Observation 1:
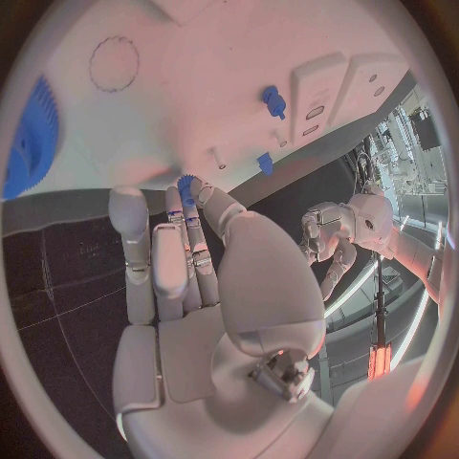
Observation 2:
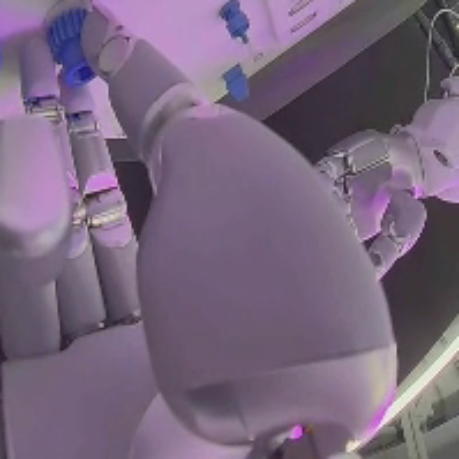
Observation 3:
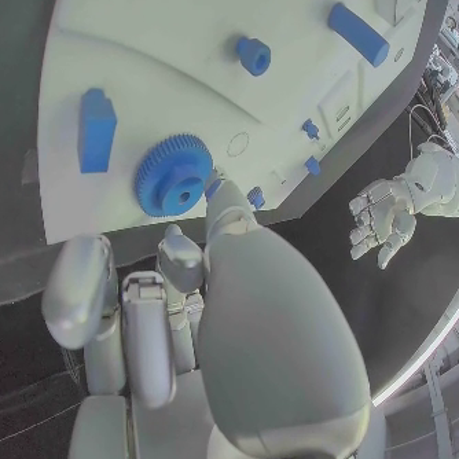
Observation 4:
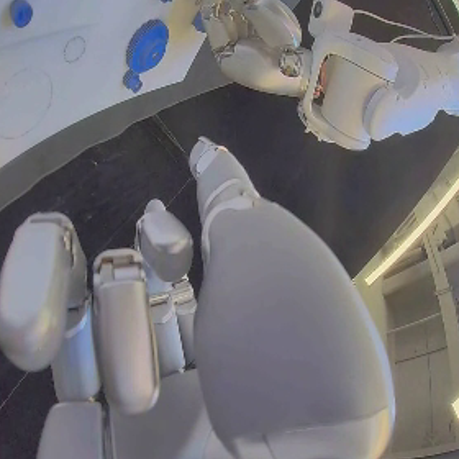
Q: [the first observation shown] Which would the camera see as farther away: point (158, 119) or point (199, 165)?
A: Depth comparison of point (158, 119) and point (199, 165): the farther is point (199, 165).
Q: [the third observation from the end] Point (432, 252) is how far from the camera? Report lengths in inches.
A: From the lens, point (432, 252) is about 44.3 inches away.
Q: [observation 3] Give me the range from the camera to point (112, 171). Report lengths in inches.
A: The range from the camera to point (112, 171) is 4.0 inches.
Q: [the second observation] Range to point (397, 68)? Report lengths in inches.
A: Point (397, 68) appears at a camera distance of 28.1 inches.
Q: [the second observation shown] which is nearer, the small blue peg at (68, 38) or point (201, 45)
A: Comparing the small blue peg at (68, 38) and point (201, 45), the smaller distance from the camera belongs to the small blue peg at (68, 38).
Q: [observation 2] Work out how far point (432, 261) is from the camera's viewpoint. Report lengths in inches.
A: The range from the camera to point (432, 261) is 44.8 inches.
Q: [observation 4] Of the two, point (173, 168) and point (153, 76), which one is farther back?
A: When point (173, 168) and point (153, 76) are compared by camera distance, the farther is point (173, 168).
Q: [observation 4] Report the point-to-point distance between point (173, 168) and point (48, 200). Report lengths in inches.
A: distance from point (173, 168) to point (48, 200) is roughly 20.1 inches
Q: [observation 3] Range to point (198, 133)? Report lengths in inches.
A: Seen from the camera, point (198, 133) lies at a depth of 5.0 inches.
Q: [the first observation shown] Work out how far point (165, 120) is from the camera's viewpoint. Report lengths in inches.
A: Relative to the camera, point (165, 120) sits at a depth of 2.7 inches.
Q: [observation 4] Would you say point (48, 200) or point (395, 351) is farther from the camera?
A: Of point (48, 200) and point (395, 351), the more remote from the camera is point (395, 351).
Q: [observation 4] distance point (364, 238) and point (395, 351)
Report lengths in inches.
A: The actual distance between point (364, 238) and point (395, 351) is close to 92.5 inches.
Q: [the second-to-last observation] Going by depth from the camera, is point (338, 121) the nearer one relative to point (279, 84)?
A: No
